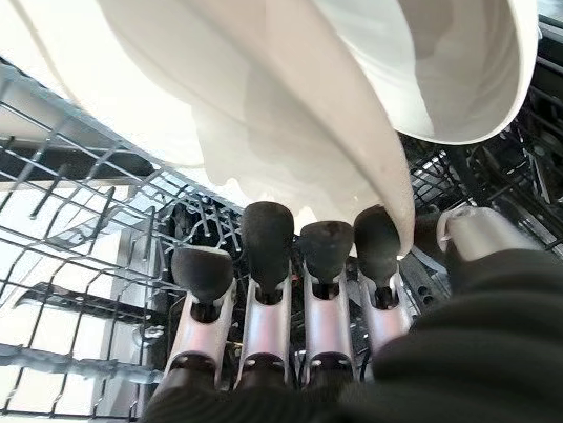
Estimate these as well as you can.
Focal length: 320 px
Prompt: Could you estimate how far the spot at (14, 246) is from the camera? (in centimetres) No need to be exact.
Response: 33 cm.

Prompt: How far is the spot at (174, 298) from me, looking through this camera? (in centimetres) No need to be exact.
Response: 44 cm.

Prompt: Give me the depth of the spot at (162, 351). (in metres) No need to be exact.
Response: 0.40 m.

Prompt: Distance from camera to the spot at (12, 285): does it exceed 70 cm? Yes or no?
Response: No.

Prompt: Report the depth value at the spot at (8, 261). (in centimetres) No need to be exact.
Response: 33 cm.

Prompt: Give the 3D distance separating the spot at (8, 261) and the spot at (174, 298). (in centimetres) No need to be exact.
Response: 18 cm.

